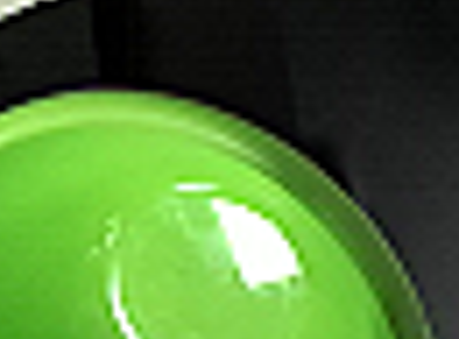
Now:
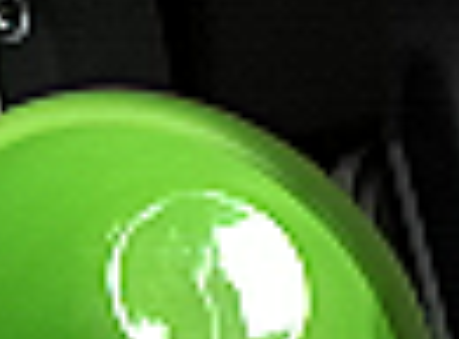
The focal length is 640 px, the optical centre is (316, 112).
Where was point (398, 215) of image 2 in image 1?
hidden
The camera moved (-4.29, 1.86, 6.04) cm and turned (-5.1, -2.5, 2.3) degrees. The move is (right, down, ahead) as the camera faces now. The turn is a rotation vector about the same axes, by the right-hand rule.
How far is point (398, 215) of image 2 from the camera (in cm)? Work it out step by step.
In image 1: hidden, so can't triangulate
Depth by eye ≈ 38.0 cm
